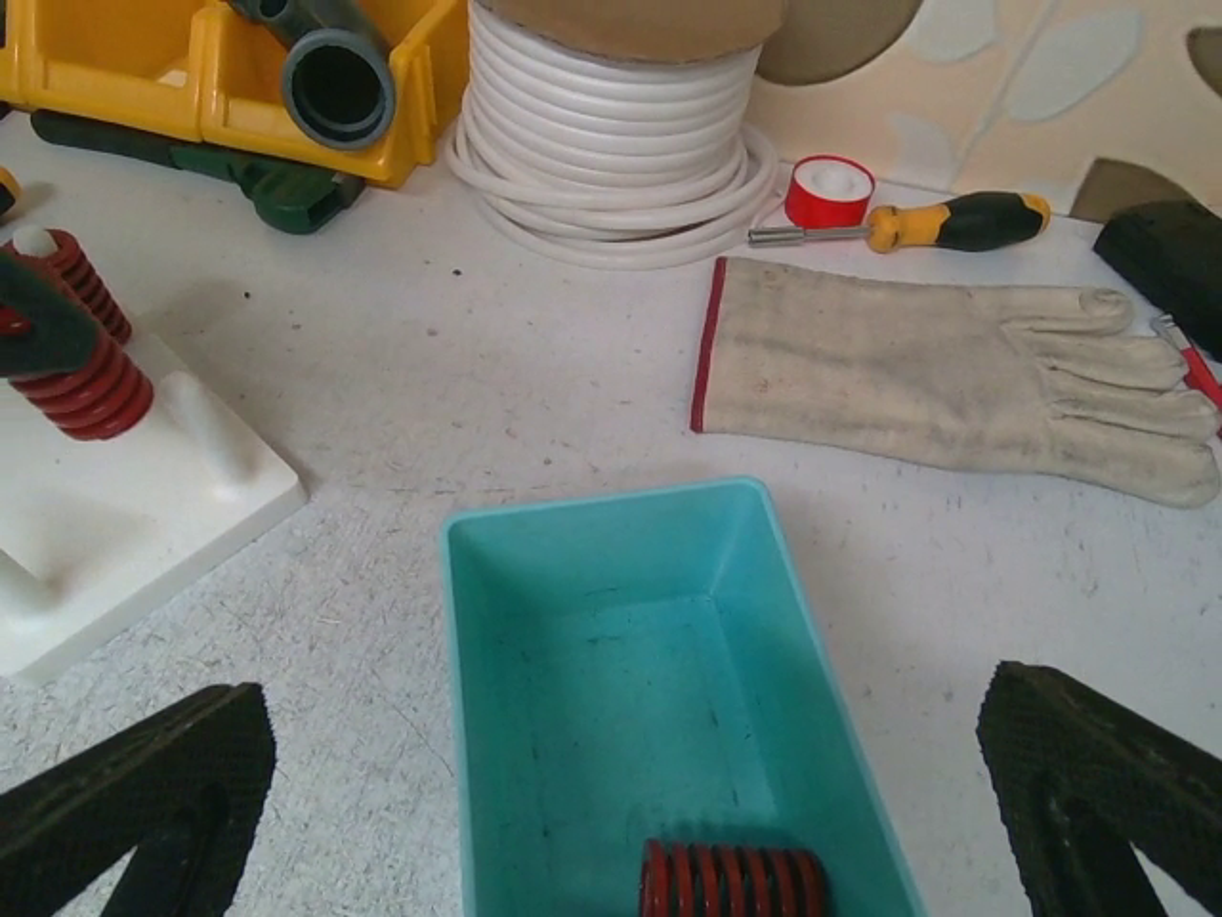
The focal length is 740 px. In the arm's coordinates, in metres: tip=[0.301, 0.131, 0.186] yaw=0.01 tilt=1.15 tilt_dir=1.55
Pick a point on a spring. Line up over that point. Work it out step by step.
Spring: pixel (690, 879)
Going straight down, the gripper lands at: (576, 910)
Error right in the picture ≈ 0.032 m
Error up in the picture ≈ 0.005 m
Picture right, in the arm's axes = (cos(yaw), sin(yaw)) = (cos(0.01), sin(0.01)) = (1.000, 0.010)
Picture up, in the arm's axes = (-sin(yaw), cos(yaw)) = (-0.010, 1.000)
Move = error right · picture right + error up · picture up = 0.032 · (1.000, 0.010) + 0.005 · (-0.010, 1.000) = (0.032, 0.005) m
Goal = tip + move = (0.301, 0.131) + (0.032, 0.005) = (0.333, 0.136) m
Distance to move = √(0.032² + 0.005²) = 0.032 m
Lined up before the move (within 0.02 m)? 0.032 ≥ 0.02, so no
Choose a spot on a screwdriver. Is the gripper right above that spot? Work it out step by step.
Screwdriver: pixel (982, 220)
Going straight down, the gripper lands at: (576, 910)
Error right in the picture ≈ 0.222 m
Error up in the picture ≈ 0.344 m
Picture right, in the arm's axes = (cos(yaw), sin(yaw)) = (cos(0.01), sin(0.01)) = (1.000, 0.010)
Picture up, in the arm's axes = (-sin(yaw), cos(yaw)) = (-0.010, 1.000)
Move = error right · picture right + error up · picture up = 0.222 · (1.000, 0.010) + 0.344 · (-0.010, 1.000) = (0.219, 0.346) m
Goal = tip + move = (0.301, 0.131) + (0.219, 0.346) = (0.520, 0.477) m
Distance to move = √(0.219² + 0.346²) = 0.409 m
Lined up (within 0.02 m)? 0.409 ≥ 0.02, so no
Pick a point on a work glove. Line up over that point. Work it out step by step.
Work glove: pixel (944, 377)
Going straight down, the gripper lands at: (576, 910)
Error right in the picture ≈ 0.167 m
Error up in the picture ≈ 0.219 m
Picture right, in the arm's axes = (cos(yaw), sin(yaw)) = (cos(0.01), sin(0.01)) = (1.000, 0.010)
Picture up, in the arm's axes = (-sin(yaw), cos(yaw)) = (-0.010, 1.000)
Move = error right · picture right + error up · picture up = 0.167 · (1.000, 0.010) + 0.219 · (-0.010, 1.000) = (0.165, 0.221) m
Goal = tip + move = (0.301, 0.131) + (0.165, 0.221) = (0.466, 0.352) m
Distance to move = √(0.165² + 0.221²) = 0.276 m
Lined up before the move (within 0.02 m)? 0.276 ≥ 0.02, so no
